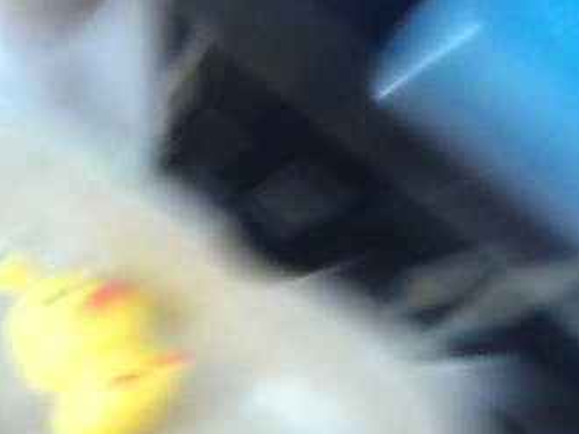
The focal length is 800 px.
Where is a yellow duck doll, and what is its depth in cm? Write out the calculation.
Pixel: (80, 334)
Endpoints: (51, 274), (139, 433)
Apparent size = sqrt((139 - 51)^2 + (433 - 274)^2) = 182 px
Physical size: about 5.2 cm
Depth = focal length * physical size / apparent size = 800 * 5.2 / 182 = 22.9 cm
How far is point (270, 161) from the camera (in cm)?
19.2
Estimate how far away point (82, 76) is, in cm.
27.8
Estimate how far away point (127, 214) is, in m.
0.222
